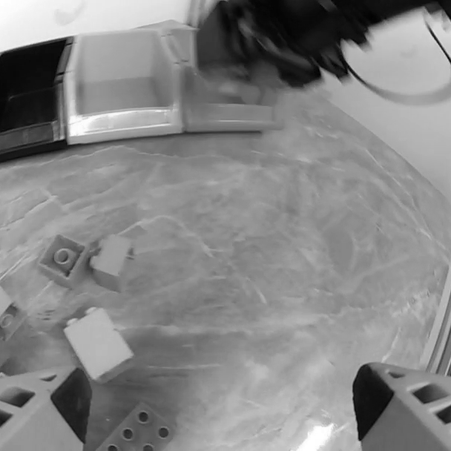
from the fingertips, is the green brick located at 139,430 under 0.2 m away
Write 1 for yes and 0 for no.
1
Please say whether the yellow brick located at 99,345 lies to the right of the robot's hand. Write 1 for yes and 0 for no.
0
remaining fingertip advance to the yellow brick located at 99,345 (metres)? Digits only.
0.066
